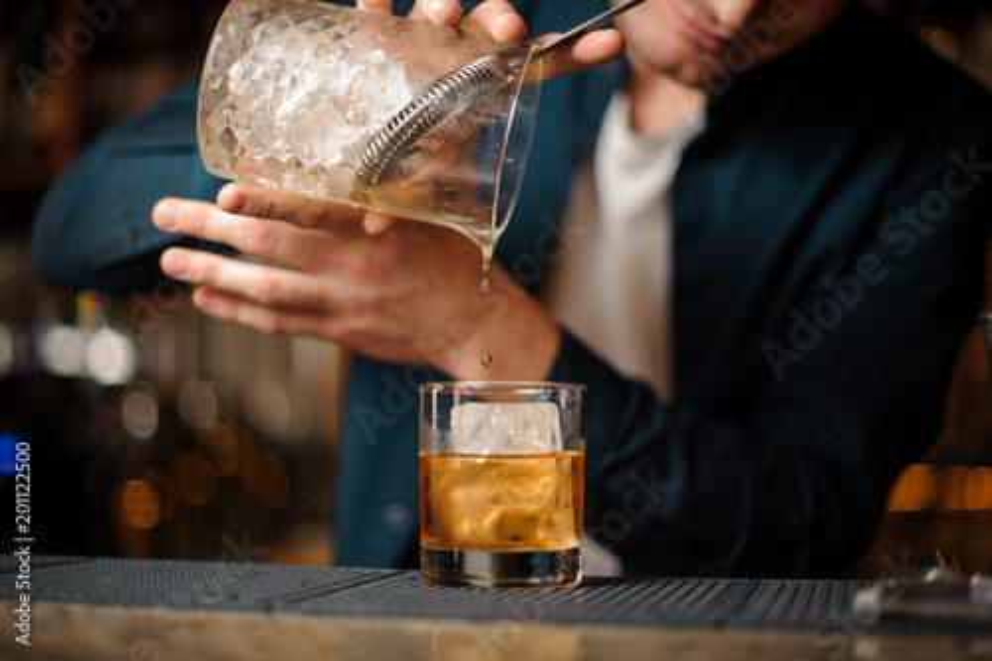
Of the amber drink and the spot at pixel (x=830, y=221), the more distant from the viewpoint is the spot at pixel (x=830, y=221).
Straight-line distance, the amber drink at pixel (x=500, y=485) to the spot at pixel (x=754, y=189): 0.431m.
Straight-line distance, the spot at pixel (x=207, y=215) to the spot at pixel (x=830, y=221): 0.438m.
The camera depth at the spot at pixel (x=207, y=215) is 0.823m.
The distance from the camera to the spot at pixel (x=209, y=104) is 0.745m.
Along the camera's viewing axis, the spot at pixel (x=754, y=189) is 1.076m out.
